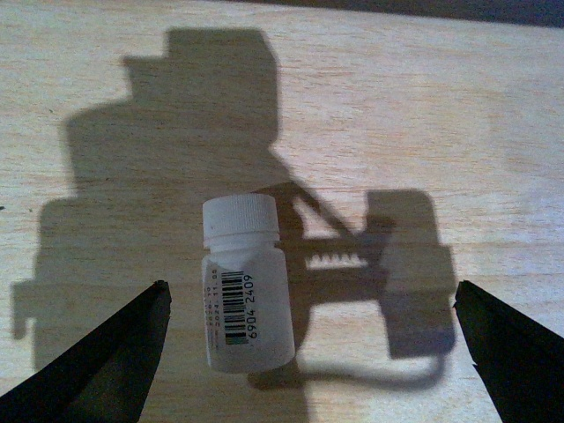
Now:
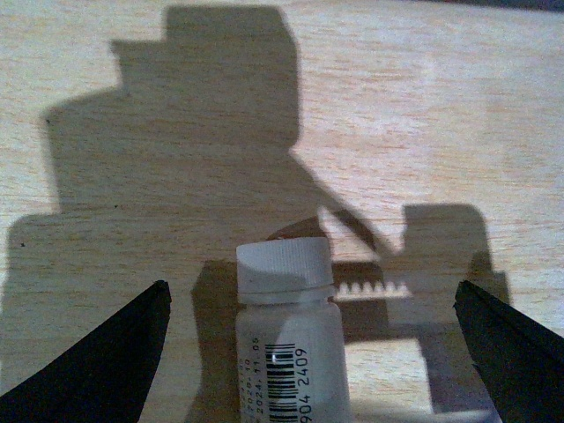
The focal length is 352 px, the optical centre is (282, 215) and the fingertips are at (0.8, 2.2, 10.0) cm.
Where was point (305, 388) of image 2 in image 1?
[251, 304]
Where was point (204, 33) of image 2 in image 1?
[199, 50]
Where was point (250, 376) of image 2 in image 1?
[211, 299]
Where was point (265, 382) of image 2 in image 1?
[221, 301]
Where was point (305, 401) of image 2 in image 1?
[251, 314]
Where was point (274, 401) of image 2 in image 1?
[227, 315]
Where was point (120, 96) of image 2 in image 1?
[126, 99]
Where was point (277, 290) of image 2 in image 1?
[231, 233]
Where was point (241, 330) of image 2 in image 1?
[205, 265]
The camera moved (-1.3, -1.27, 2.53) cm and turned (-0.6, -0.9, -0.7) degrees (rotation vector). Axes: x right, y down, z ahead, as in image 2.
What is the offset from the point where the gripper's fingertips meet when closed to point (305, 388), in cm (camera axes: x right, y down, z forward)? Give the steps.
In image 1: (251, 304)
Lens distortion: small
Corrected for the turn = (251, 304) rotated by (0.6, 0.9, 0.7) degrees = (256, 300)
Disparity in y = 300 - 388 = -88 px
Pixels from centre = 300 - 215 = 85 px
Depth = (focal length * move down - pixels from centre * move ahead) / disparity = (352 * (-1.27) - 85 * 2.53) / (-88) = (-447.04 - 215.05) / (-88) = -662.09 / (-88) = 7.5 cm
Right of the camera = (x - centre x) * depth / focal length = (305 - 282) * 7.5 / 352 = 0.5 cm
Down from the camera = (y - centre y) * depth / focal length = (388 - 215) * 7.5 / 352 = 3.7 cm
Offset = (right, down, depth) - fingertips = (0.5, 3.7, 7.5) - (0.8, 2.2, 10.0) = (-0.3, 1.5, -2.5) cm
Would closing now pinch that exact spot? maybe
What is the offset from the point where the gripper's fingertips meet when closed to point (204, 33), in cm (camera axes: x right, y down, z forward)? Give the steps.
In image 1: (199, 50)
Lens distortion: too large to triangulate
Depth by eye ~ 12.7 cm
Right of the camera = (x - centre x) * depth / focal length = (204 - 282) * 12.7 / 352 = -2.8 cm
Down from the camera = (y - centre y) * depth / focal length = (33 - 215) * 12.7 / 352 = -6.6 cm
Offset = (right, down, depth) - fingertips = (-2.8, -6.6, 12.7) - (0.8, 2.2, 10.0) = (-3.6, -8.8, 2.7) cm
Would closing now pinch that exact spot? no
